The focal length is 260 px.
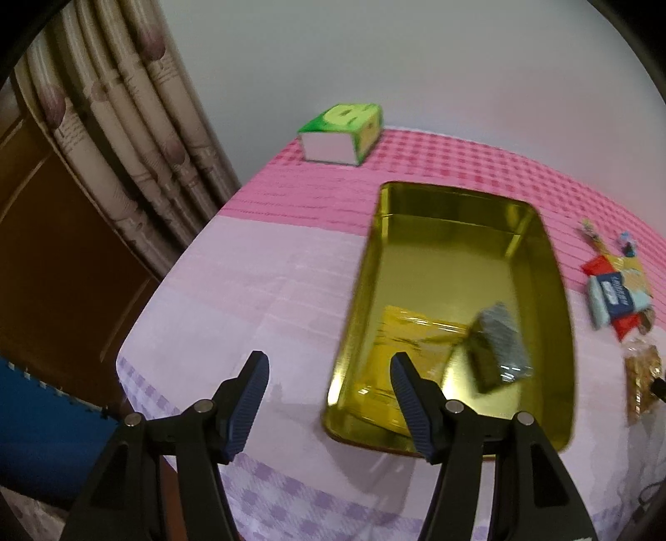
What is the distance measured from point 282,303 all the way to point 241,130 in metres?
0.61

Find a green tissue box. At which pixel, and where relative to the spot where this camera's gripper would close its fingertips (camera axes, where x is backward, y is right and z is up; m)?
[341,133], offset (-0.184, 0.020, 0.251)

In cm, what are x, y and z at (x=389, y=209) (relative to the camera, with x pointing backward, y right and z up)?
(-26.6, 6.8, 8.4)

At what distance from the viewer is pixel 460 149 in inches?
13.89

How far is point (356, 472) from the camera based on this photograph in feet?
0.49

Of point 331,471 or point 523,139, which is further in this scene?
point 523,139

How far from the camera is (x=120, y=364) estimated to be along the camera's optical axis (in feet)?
0.77

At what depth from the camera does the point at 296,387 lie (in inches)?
7.71

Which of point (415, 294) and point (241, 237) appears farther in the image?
point (241, 237)

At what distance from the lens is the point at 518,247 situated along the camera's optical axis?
0.743 feet

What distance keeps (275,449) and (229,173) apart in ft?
2.73

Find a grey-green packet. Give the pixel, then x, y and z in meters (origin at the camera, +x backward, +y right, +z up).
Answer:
(500, 350), at (-0.145, 0.120, -0.044)

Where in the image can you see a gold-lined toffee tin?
(554, 266)

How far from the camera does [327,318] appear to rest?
0.23 metres

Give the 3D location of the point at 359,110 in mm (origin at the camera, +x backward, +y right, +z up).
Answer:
(-345, 51, 290)

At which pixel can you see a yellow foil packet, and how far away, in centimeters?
(412, 329), 19.6 centimeters

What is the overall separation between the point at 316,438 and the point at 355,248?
18.6cm

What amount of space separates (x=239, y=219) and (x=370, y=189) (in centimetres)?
18.2

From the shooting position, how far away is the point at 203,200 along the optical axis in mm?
716

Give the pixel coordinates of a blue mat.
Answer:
(38, 429)

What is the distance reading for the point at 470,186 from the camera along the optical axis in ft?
0.96

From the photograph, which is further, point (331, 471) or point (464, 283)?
point (464, 283)
